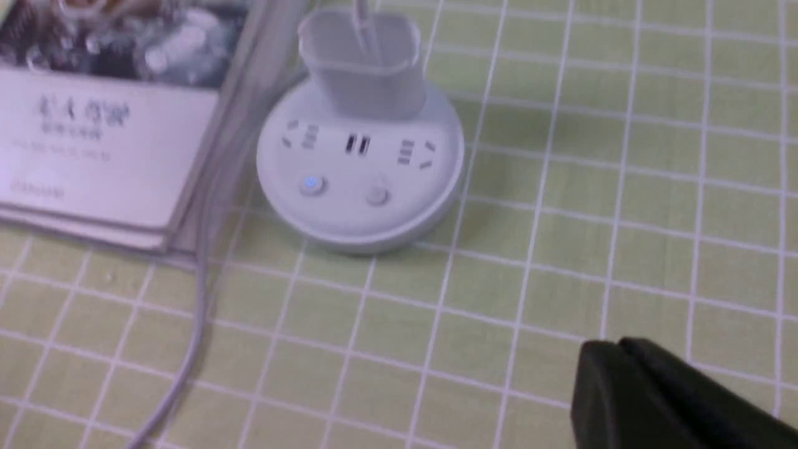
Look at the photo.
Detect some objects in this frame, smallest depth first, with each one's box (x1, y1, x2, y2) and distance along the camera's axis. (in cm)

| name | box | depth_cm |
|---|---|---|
| round white power strip | [256, 80, 465, 254] | 34.9 |
| book | [0, 0, 308, 255] | 37.8 |

